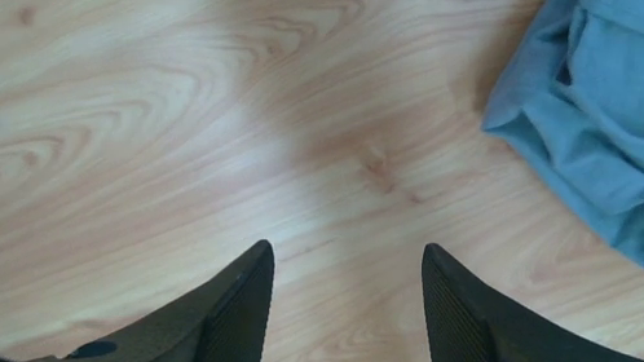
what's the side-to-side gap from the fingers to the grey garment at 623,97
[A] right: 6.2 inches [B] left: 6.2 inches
A
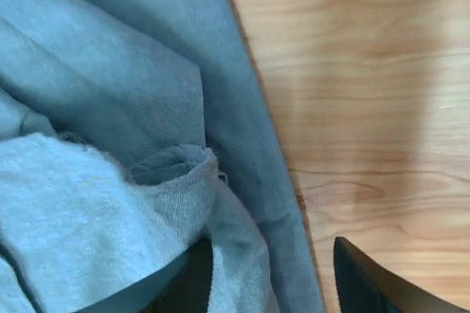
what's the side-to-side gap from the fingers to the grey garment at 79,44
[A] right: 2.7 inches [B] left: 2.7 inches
B
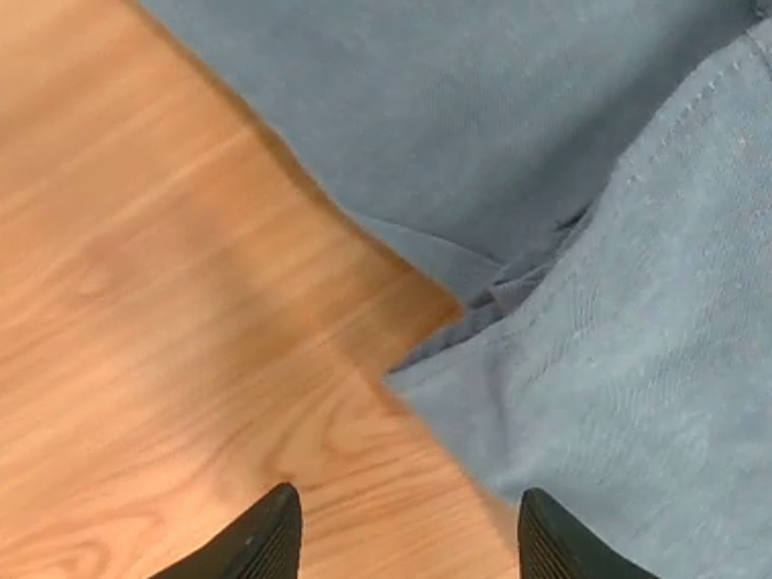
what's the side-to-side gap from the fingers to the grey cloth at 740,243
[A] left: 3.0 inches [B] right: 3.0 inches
B
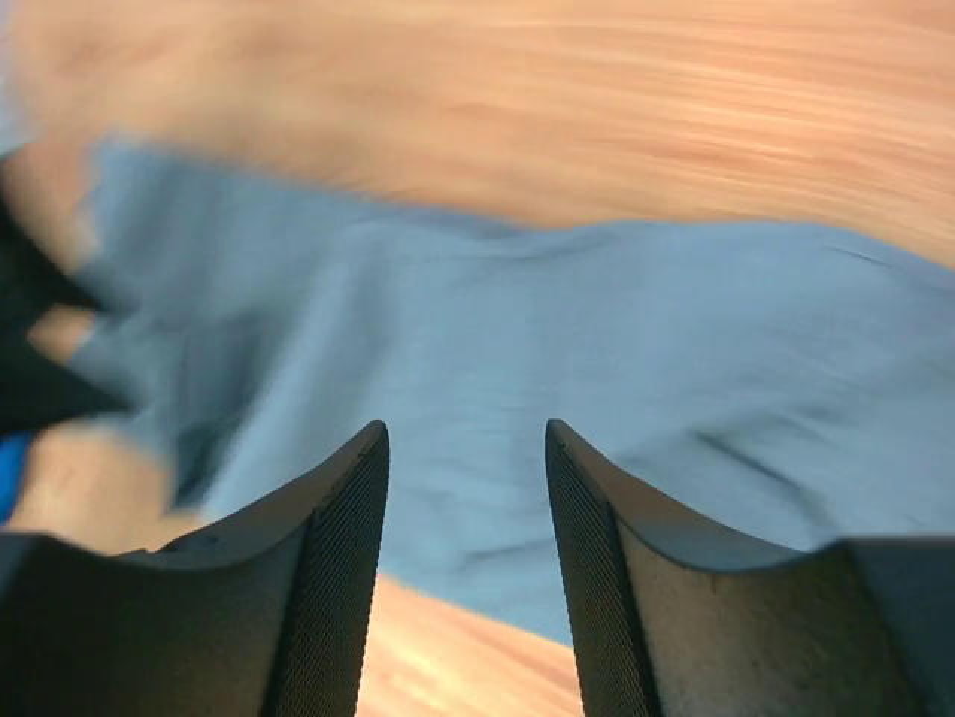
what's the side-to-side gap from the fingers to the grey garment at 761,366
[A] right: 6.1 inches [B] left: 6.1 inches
A
